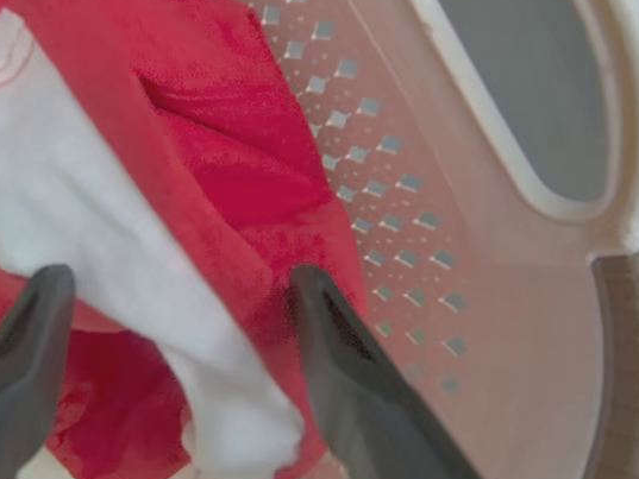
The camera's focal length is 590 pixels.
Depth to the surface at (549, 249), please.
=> Roughly 14.4 cm from the viewpoint.
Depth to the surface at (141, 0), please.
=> Roughly 12.7 cm from the viewpoint.
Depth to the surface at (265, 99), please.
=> Roughly 14.3 cm from the viewpoint.
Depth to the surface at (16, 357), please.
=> Roughly 7.7 cm from the viewpoint.
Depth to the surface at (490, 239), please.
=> Roughly 15.4 cm from the viewpoint.
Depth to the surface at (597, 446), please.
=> Roughly 13.8 cm from the viewpoint.
